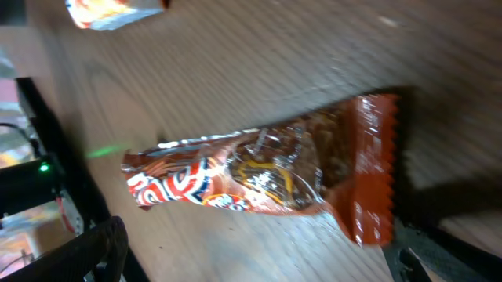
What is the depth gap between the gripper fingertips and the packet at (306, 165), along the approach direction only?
That'd be 0.8 centimeters.
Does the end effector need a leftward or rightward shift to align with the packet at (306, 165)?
The answer is right.
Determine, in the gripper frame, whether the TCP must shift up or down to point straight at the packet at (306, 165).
The gripper should go up.
